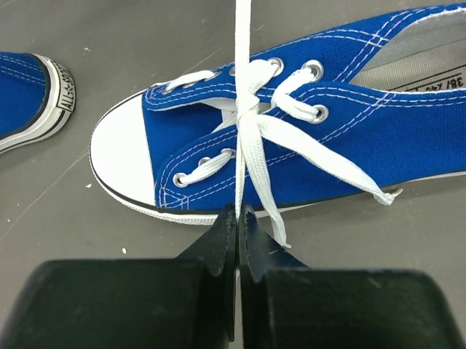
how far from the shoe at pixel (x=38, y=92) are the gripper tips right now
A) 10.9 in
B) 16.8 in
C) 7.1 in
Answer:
C
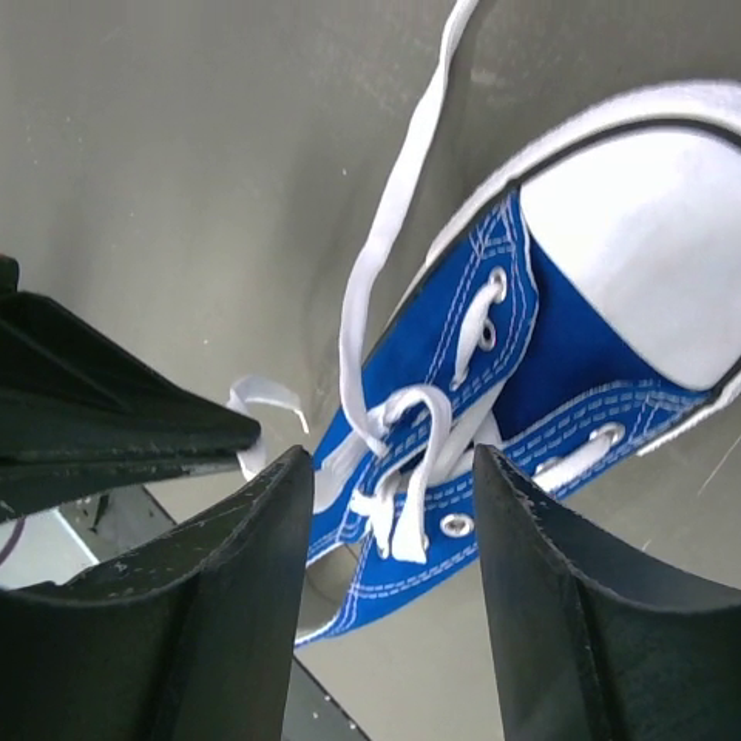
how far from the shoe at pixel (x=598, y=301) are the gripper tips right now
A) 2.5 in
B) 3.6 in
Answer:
A
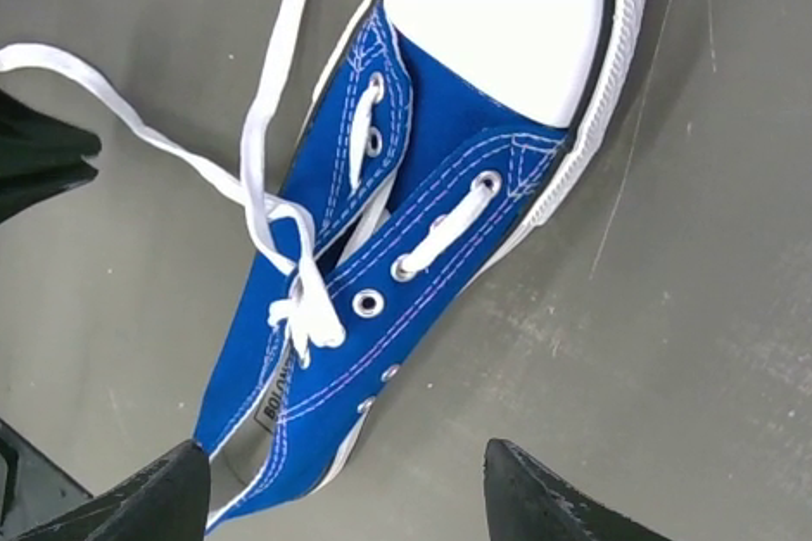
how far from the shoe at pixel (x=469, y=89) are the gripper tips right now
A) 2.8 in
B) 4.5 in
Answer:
B
